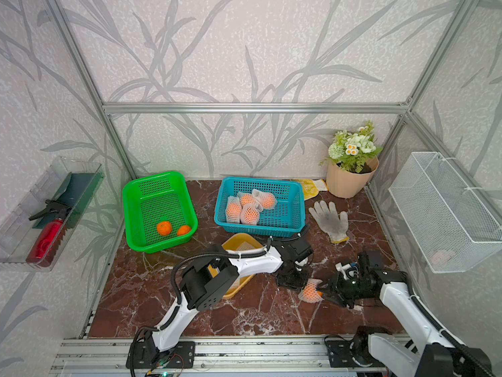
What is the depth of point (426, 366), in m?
0.420
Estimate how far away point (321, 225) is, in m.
1.055
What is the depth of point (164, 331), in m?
0.608
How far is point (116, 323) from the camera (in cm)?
81.8
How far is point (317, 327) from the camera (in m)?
0.805
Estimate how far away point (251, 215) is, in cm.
100.1
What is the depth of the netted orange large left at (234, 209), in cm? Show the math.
Endpoints: (234, 195), (234, 223)
Real size ≈ 12.5 cm
Apparent size = 223 − 195 = 28 px
Focal length ≈ 250 px
Distance = focal length × real size / apparent size = 250 × 12.5 / 28 = 111.6 cm
